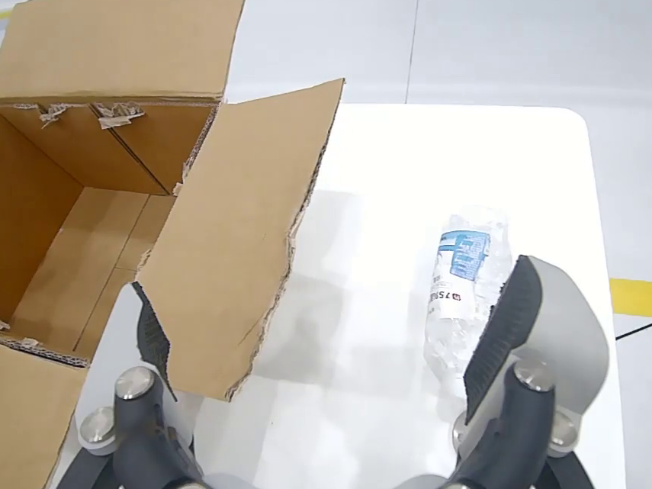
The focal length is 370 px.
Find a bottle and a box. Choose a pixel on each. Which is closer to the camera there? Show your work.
Bottle: pixel (472, 265), depth: about 34.1 cm
Box: pixel (103, 165), depth: about 45.6 cm
Compare the depths: 34.1 < 45.6
Closer to the camera: bottle
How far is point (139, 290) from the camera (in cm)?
10.4
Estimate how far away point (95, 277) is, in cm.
44.8
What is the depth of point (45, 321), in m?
0.430
